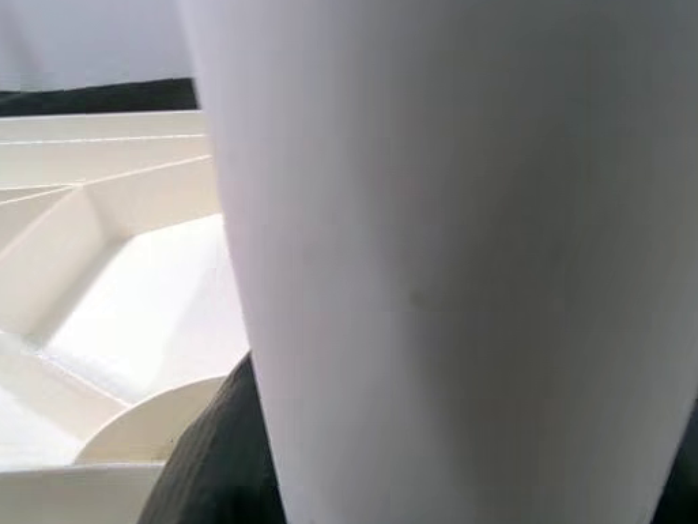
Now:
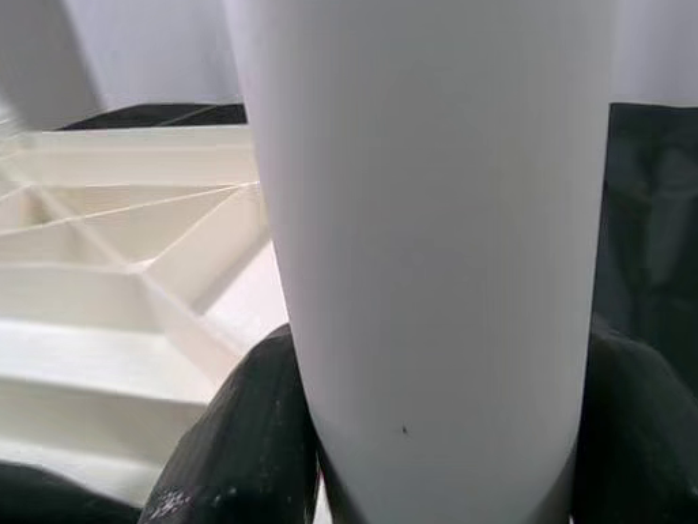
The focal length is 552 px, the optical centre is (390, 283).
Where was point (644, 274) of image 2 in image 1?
hidden
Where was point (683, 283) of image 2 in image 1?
hidden
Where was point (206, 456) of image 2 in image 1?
on the gripper
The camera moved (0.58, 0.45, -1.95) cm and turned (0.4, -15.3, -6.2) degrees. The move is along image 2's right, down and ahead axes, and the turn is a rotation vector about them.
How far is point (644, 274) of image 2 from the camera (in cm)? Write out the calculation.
Same point in image 1: hidden, so can't triangulate
Depth by eye ~ 25.5 cm
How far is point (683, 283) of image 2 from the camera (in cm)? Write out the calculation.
Same point in image 1: hidden, so can't triangulate
Depth by eye ~ 24.5 cm
